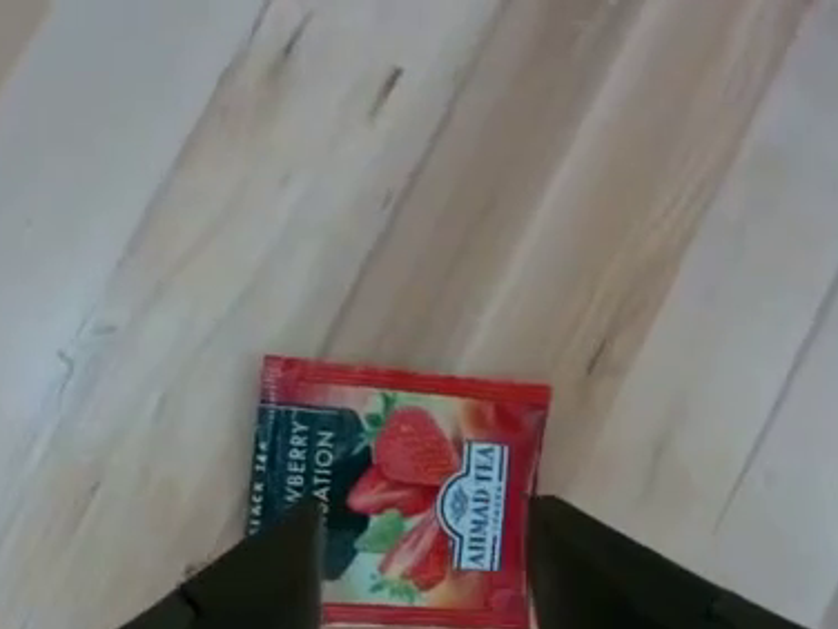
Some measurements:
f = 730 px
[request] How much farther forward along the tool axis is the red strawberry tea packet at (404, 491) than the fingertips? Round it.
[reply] Estimated 7 cm.
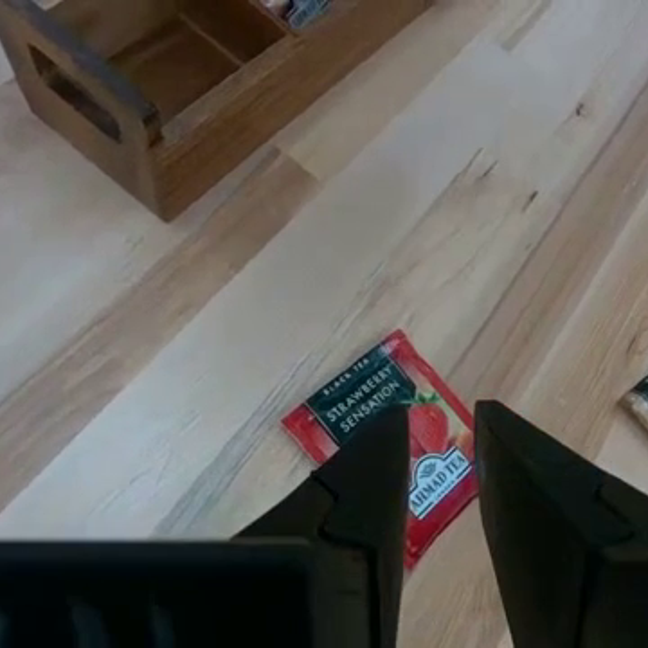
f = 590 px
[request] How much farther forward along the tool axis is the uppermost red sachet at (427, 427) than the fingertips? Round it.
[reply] Estimated 12 cm.
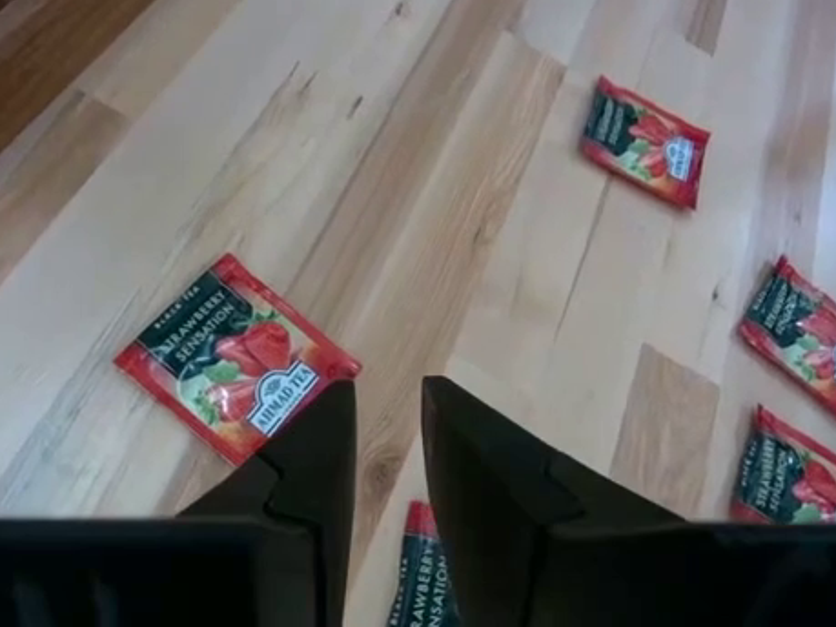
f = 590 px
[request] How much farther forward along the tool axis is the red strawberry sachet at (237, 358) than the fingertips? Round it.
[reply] Estimated 12 cm.
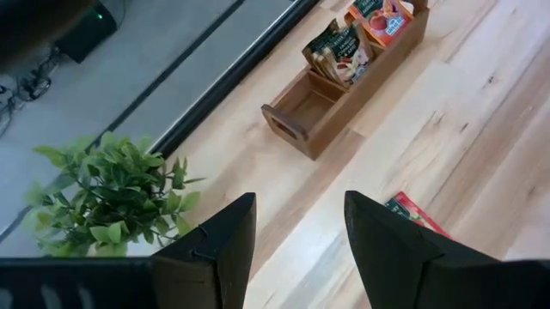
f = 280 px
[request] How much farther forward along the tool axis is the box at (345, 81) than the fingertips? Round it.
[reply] Estimated 26 cm.
